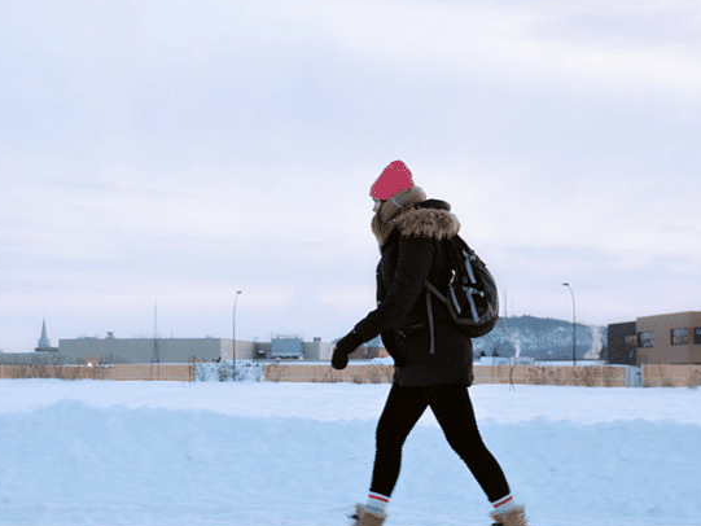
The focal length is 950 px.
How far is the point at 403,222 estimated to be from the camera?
551 centimetres

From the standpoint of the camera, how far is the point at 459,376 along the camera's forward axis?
527 centimetres

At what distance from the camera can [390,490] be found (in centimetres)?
535

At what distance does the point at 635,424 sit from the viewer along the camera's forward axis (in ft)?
35.0

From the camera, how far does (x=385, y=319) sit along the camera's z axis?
17.1 feet

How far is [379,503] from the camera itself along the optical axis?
5.28 metres

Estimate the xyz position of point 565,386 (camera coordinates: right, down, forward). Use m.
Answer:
(8.86, 5.18, 40.51)

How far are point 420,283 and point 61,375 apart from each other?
46300 mm

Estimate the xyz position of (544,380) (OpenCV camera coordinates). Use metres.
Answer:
(8.79, 5.39, 44.40)

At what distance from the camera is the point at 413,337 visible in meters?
5.32

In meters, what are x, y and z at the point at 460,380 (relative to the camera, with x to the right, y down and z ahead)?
(0.60, 0.64, 5.27)

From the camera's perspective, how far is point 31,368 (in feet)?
165

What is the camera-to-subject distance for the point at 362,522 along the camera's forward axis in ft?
17.2
